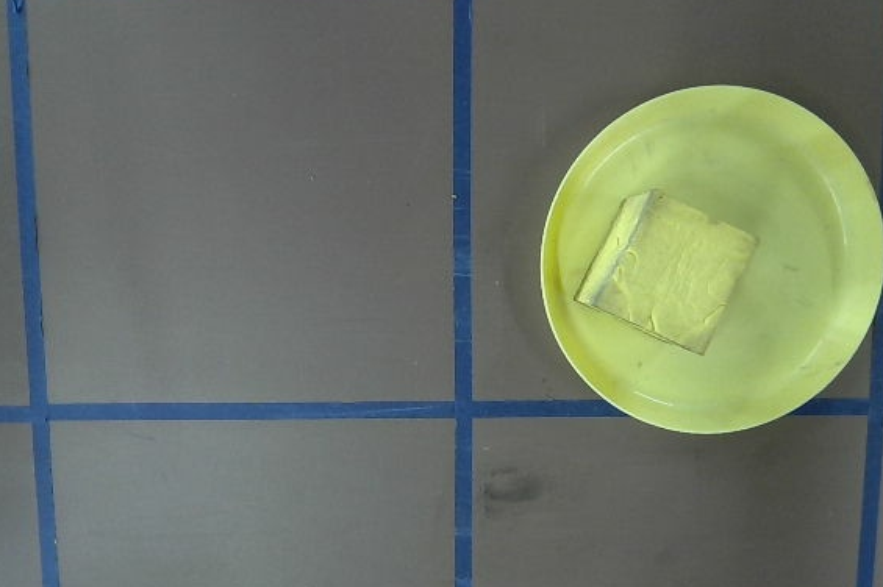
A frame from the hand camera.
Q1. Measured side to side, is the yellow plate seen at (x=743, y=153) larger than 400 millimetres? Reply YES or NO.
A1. NO.

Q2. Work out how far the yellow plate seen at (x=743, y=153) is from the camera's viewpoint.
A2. 395 millimetres.

